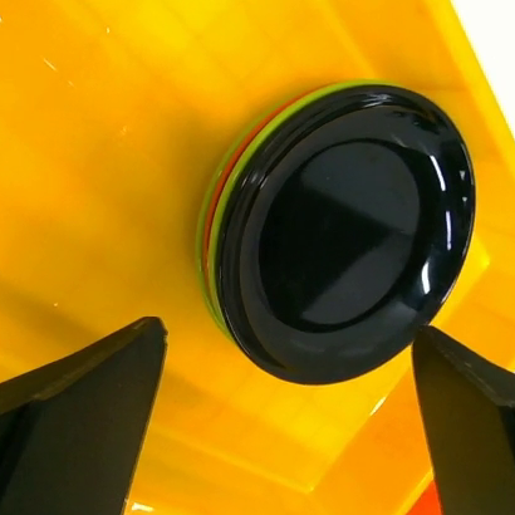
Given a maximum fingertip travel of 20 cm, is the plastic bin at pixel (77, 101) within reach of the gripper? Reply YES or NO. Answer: YES
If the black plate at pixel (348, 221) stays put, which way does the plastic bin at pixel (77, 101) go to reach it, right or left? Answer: right
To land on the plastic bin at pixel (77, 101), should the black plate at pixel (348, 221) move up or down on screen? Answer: up
